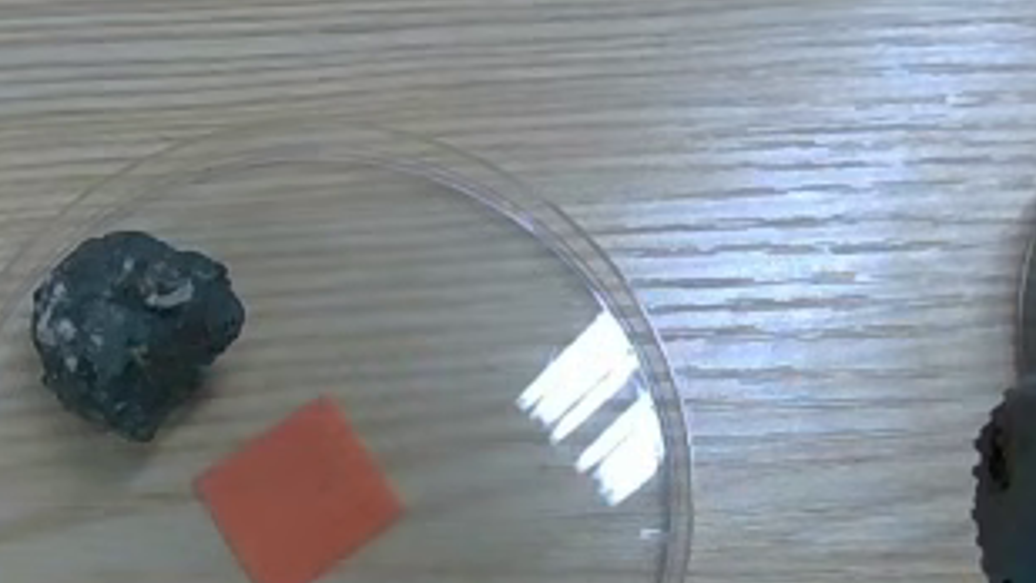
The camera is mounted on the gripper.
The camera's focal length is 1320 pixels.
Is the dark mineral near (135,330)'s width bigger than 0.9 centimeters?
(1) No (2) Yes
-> 2
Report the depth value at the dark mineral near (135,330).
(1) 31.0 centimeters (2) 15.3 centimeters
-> 2
